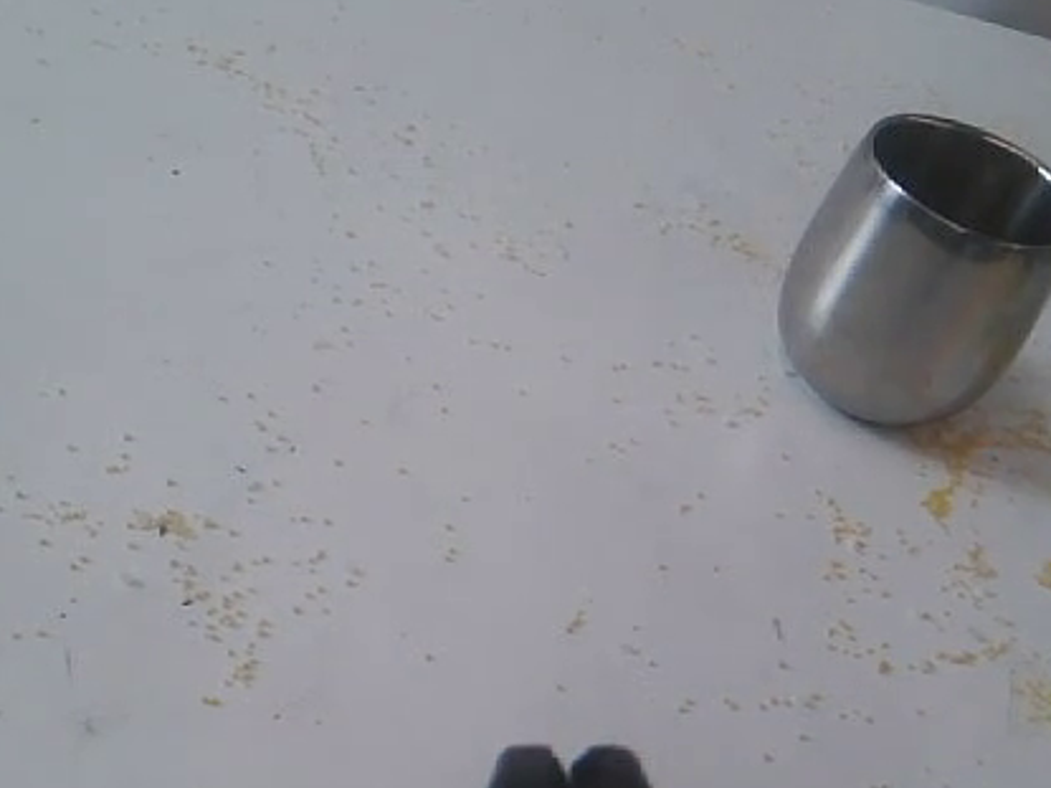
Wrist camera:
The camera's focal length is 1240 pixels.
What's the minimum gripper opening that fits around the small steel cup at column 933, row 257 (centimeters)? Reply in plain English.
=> The width of the small steel cup at column 933, row 257 is 6.9 centimeters.
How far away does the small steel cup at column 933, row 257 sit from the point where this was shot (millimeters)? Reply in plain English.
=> The small steel cup at column 933, row 257 lies at roughly 335 millimeters from the camera.
